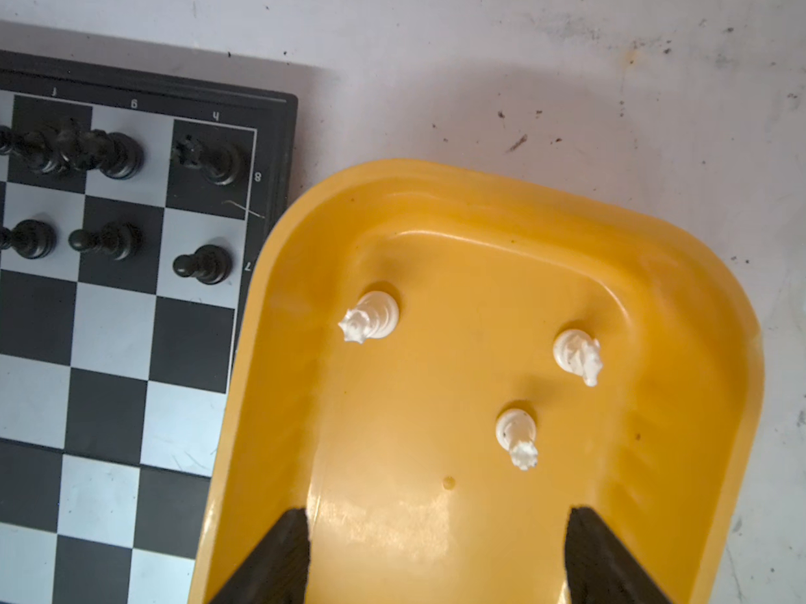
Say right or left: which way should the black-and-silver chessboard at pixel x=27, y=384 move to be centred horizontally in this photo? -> right
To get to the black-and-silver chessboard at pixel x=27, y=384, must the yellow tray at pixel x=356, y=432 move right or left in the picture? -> left
